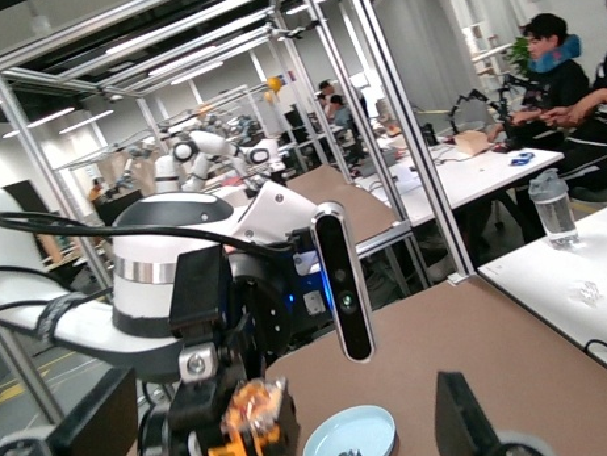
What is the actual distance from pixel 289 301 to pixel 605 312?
0.886m

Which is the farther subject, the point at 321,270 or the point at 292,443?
the point at 321,270

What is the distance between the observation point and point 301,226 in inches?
15.31

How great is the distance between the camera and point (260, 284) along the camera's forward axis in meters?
0.349

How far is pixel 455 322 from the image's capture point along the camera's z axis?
1.215 metres

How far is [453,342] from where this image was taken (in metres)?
1.143

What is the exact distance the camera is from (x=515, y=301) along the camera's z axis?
1185 millimetres

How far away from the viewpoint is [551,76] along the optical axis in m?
2.750

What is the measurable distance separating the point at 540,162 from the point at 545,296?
1.082 m

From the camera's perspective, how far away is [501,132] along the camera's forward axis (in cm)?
270.0

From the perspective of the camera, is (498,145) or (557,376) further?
(498,145)

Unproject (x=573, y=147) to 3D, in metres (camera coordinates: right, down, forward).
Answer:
(1.312, -0.389, 2.388)

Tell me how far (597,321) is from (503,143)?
5.605 feet

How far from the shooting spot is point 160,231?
403 millimetres

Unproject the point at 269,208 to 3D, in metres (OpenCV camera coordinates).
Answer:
(-0.025, -0.015, 0.388)

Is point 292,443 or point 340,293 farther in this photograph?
point 340,293

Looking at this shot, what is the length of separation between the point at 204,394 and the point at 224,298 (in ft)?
0.192
